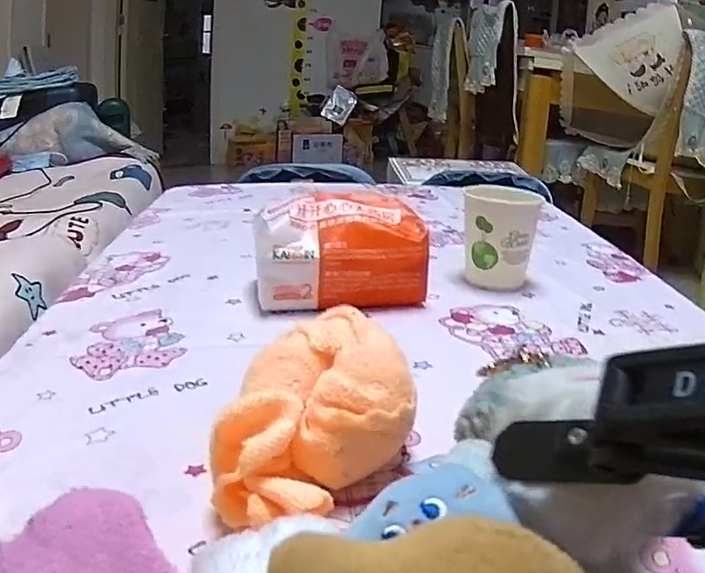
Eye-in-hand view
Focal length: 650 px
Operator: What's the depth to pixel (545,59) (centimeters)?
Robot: 180.2
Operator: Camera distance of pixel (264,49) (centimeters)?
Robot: 389.5
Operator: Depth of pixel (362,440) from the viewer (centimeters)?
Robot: 23.4
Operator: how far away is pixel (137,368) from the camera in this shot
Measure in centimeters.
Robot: 35.8
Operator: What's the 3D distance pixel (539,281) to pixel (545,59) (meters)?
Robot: 1.508
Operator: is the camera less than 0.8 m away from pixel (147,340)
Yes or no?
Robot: Yes.
